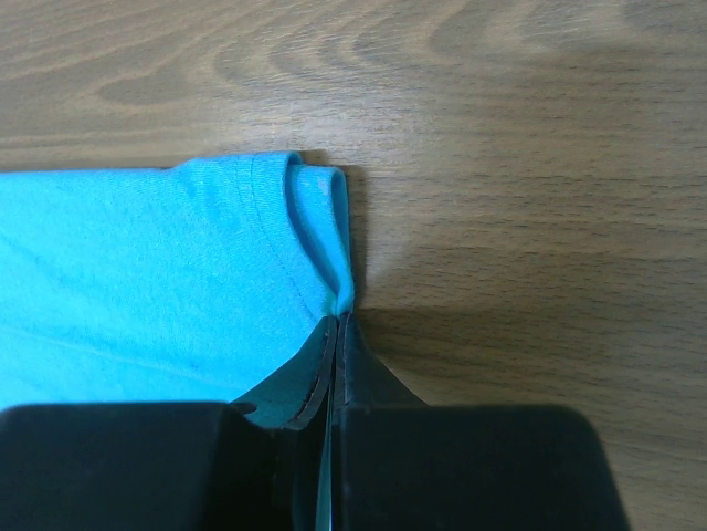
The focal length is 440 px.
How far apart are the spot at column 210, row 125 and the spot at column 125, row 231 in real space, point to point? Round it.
0.06m
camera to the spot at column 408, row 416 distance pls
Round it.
0.03m
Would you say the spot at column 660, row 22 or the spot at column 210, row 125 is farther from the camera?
the spot at column 210, row 125
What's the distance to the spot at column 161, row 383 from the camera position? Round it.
0.20m
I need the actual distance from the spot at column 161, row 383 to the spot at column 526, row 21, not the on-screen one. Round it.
0.20m
